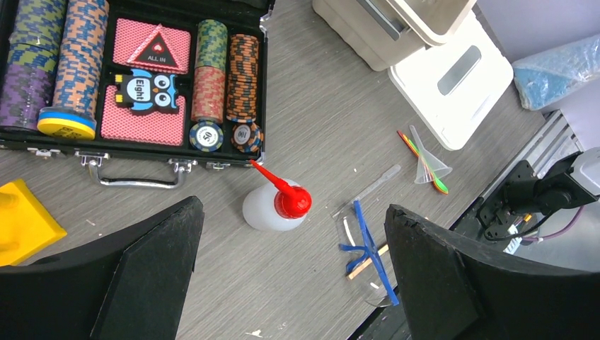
* **the surface at column 531, row 89 depth (from camera) (cm):** 66
* **spatial distance the surface at column 531, row 89 to the red-capped squeeze bottle at pixel column 272, row 209 (cm):** 67
* **depth to the red-capped squeeze bottle at pixel column 272, row 209 (cm):** 32
* **the surface at column 557, row 57 to the surface at column 559, row 173 depth separation (cm):** 13
